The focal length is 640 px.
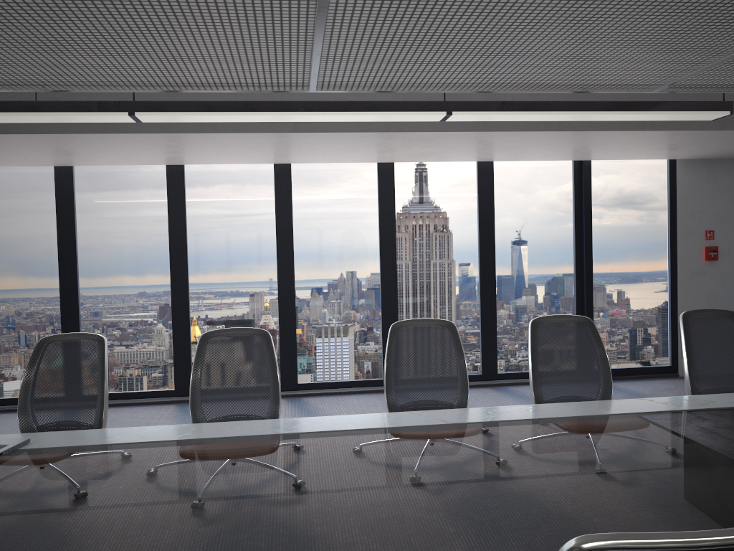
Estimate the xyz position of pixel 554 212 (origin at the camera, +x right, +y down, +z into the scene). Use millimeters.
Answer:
(2178, -737, 7384)

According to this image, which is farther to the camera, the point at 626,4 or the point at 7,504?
the point at 7,504

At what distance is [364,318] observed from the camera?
23.5 ft

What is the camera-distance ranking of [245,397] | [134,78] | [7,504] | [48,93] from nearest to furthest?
[7,504] < [134,78] < [245,397] < [48,93]

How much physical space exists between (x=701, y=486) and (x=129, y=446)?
2270 mm

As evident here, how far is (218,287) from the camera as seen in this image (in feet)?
22.9

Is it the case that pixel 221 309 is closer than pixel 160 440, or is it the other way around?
pixel 160 440

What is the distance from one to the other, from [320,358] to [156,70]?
4924 millimetres

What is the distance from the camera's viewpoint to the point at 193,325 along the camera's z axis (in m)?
6.95

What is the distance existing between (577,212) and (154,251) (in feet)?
15.8

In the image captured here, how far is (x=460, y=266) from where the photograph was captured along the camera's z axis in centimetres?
728

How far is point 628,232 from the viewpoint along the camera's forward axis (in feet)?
24.4

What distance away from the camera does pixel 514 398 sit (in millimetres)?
6660

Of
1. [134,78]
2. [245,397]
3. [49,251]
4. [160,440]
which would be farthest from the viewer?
[49,251]

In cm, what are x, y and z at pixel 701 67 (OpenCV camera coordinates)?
(140, -87, 265)

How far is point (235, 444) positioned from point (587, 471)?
4.77 feet

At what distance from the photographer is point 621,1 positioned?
194 centimetres

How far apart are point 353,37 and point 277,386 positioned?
194 centimetres

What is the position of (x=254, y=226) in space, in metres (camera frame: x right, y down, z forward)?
(-1.24, -0.54, 6.99)

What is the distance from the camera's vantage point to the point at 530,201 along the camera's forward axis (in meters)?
7.35

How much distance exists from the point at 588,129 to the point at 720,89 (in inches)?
92.3

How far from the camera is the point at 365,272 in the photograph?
7.15 metres

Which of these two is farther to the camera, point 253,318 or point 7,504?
point 253,318
